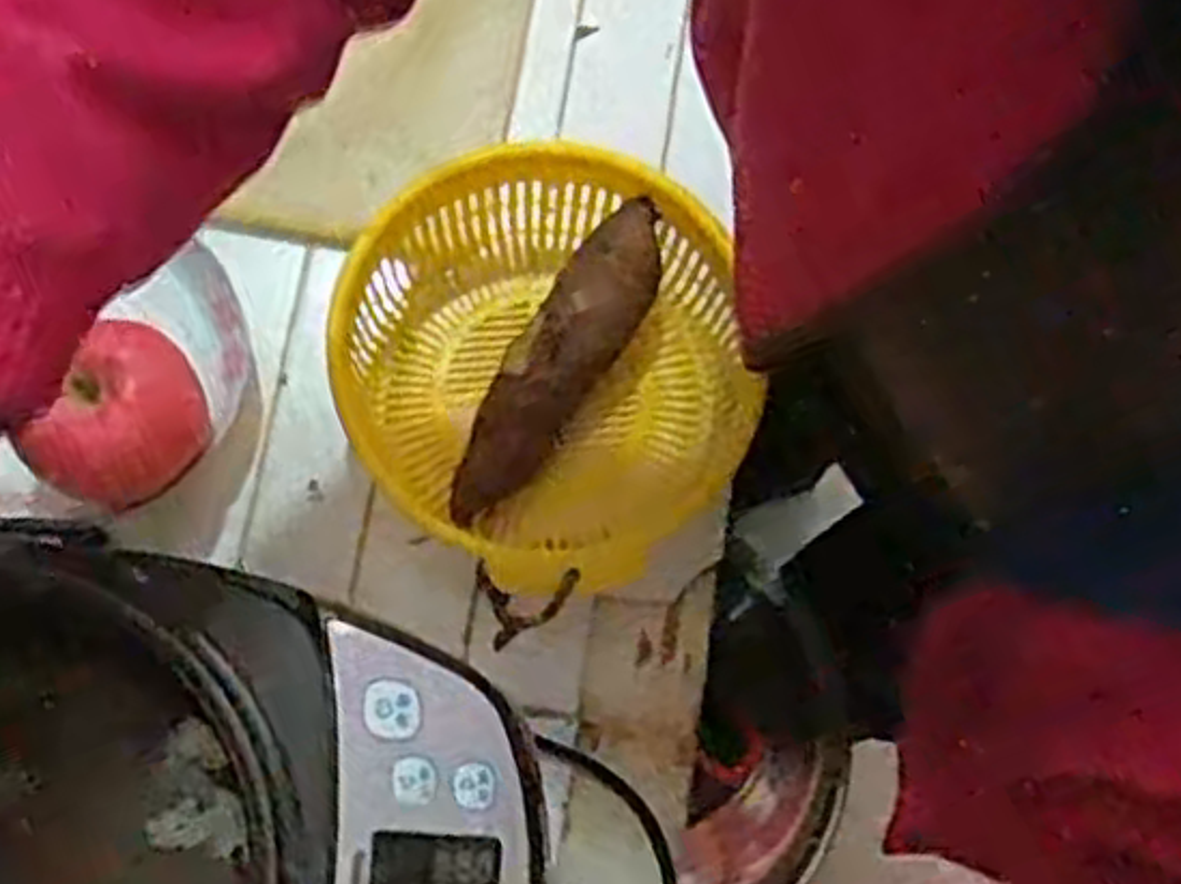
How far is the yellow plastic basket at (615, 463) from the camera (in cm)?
66.4
